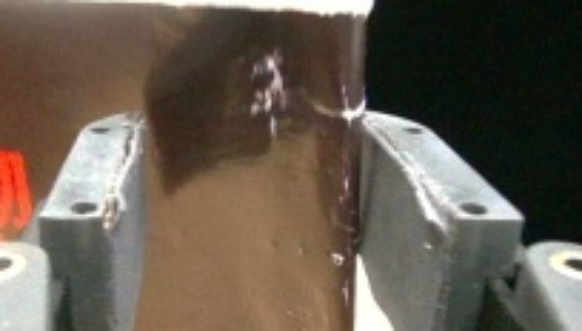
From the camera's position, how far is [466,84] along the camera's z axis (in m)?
1.28

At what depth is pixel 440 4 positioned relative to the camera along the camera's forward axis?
1.24 metres

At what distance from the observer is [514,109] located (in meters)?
1.25

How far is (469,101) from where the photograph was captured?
1294 mm

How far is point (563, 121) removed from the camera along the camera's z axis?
3.997 feet

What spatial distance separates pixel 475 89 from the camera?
1.28 meters

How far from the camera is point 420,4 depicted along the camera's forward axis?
1266mm

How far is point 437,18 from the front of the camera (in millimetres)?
1259
